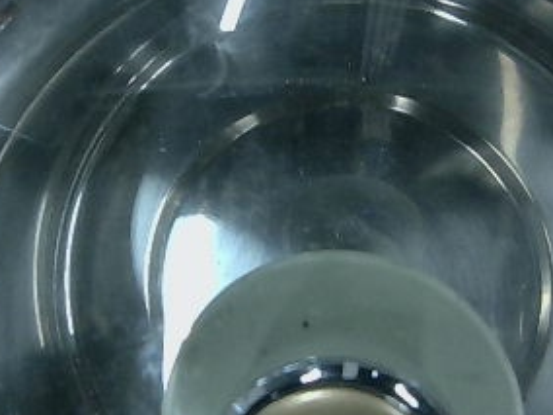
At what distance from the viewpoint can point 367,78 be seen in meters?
0.281

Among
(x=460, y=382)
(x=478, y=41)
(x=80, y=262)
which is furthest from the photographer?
(x=80, y=262)

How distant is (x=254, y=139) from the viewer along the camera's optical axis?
29.5cm

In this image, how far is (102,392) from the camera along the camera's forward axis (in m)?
0.291

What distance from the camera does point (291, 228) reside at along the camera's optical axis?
302mm

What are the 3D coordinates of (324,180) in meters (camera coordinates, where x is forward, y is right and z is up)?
(0.297, 0.016, 0.009)

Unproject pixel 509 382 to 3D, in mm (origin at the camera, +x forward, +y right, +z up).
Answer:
(173, 44, -33)

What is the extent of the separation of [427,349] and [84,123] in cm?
14.1

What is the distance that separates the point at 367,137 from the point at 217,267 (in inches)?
2.63

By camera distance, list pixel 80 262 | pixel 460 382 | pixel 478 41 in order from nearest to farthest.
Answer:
pixel 460 382 < pixel 478 41 < pixel 80 262

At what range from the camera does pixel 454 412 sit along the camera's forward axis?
166 mm

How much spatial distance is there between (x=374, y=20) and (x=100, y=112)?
0.086 meters

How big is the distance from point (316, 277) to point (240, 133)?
5.17 inches

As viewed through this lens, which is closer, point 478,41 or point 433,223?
point 478,41

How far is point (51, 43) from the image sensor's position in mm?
222

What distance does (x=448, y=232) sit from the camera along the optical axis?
29.5cm

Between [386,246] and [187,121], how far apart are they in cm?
7.7

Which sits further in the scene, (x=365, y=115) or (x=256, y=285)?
(x=365, y=115)

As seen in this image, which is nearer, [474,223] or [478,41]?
[478,41]

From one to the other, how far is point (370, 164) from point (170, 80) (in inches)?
2.79

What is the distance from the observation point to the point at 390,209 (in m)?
0.297

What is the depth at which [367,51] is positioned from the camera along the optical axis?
27.1 cm

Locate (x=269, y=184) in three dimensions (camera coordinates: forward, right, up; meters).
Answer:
(0.299, -0.002, 0.008)
